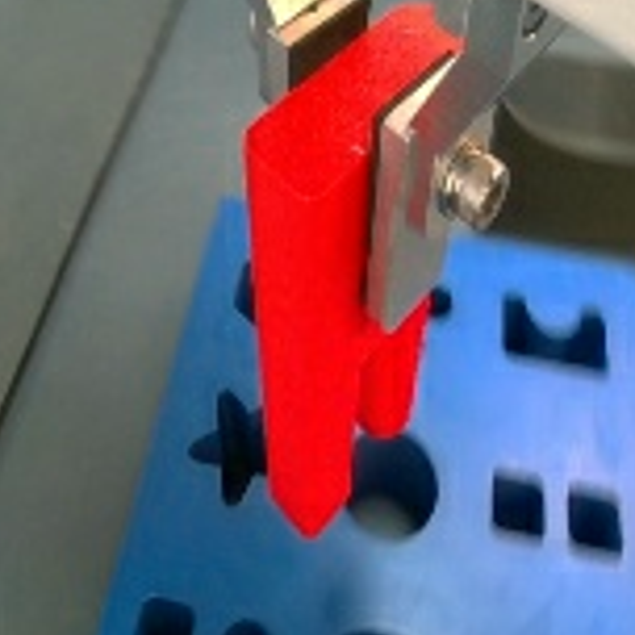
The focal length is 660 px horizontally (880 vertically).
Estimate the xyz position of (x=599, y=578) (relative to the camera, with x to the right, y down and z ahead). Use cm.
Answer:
(11.6, 8.1, 26.4)

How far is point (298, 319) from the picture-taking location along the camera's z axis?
0.440 ft

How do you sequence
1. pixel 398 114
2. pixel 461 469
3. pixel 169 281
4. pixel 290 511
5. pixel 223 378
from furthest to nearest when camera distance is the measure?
pixel 169 281, pixel 223 378, pixel 461 469, pixel 290 511, pixel 398 114

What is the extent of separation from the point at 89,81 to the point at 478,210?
40.1 centimetres

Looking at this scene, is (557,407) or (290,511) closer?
(290,511)

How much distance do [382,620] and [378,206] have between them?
0.168m

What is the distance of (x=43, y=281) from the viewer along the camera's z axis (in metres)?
0.387

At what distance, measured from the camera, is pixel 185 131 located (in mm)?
471

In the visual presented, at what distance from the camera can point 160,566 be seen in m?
0.264

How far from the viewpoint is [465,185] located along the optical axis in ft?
0.369

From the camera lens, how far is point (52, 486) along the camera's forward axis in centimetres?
33.5

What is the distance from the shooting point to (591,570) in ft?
0.870

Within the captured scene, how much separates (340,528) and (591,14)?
0.223 meters

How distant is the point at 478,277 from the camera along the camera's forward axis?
1.122ft

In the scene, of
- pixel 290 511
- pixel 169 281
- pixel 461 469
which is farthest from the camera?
pixel 169 281

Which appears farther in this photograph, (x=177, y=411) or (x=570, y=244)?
(x=570, y=244)

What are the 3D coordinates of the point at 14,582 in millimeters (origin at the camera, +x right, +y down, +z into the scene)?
(-147, 97, 310)

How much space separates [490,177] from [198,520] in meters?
0.199

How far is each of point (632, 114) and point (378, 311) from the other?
400 mm

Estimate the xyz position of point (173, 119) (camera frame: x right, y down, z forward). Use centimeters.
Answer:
(-10.4, -10.6, 47.8)

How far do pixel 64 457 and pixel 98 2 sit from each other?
10.25 inches

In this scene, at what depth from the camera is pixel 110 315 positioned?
39.0cm

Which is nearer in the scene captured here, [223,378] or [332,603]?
[332,603]
